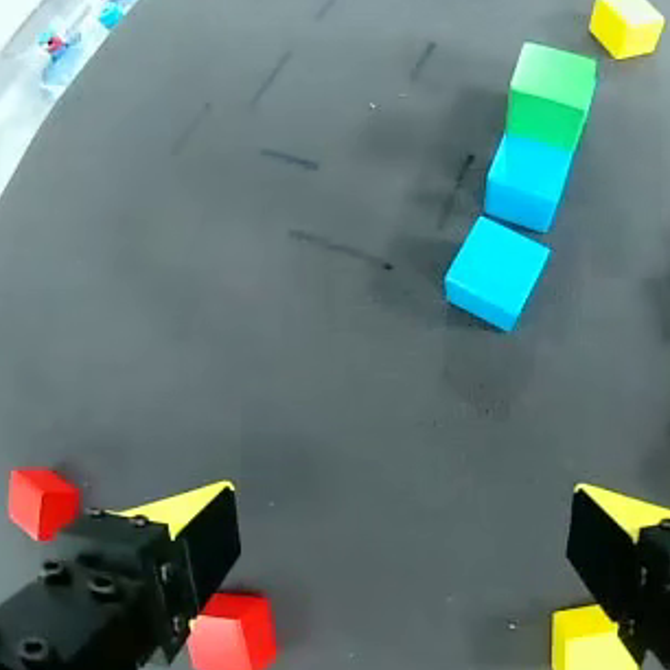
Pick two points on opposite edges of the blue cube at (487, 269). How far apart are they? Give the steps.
Physical size ≈ 3.0 cm
Edges: (458, 255), (531, 291)
Size in pixels = √((531 - 458)² + (291 - 255)²) = 81 px
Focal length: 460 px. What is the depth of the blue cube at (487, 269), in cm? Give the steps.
Distance from the camera = focal length · physical size / size in pixels = 460 · 3.0 / 81 = 17.0 cm
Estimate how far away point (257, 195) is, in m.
0.220
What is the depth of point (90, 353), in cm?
21.1
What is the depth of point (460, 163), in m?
0.211
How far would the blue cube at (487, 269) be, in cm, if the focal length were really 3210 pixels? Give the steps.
Distance from the camera = focal length · physical size / size in pixels = 3210 · 3.0 / 81 = 118.9 cm
